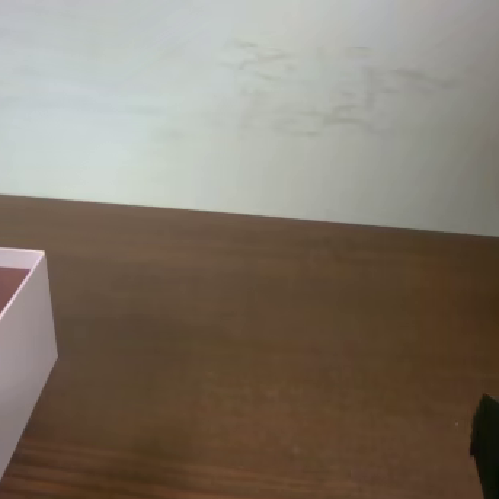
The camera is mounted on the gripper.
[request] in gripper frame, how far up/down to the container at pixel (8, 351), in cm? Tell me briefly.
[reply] The gripper should go 8.5 cm down.
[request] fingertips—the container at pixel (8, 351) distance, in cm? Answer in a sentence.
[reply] Measured from the fingertips, the container at pixel (8, 351) is 20.3 cm away.
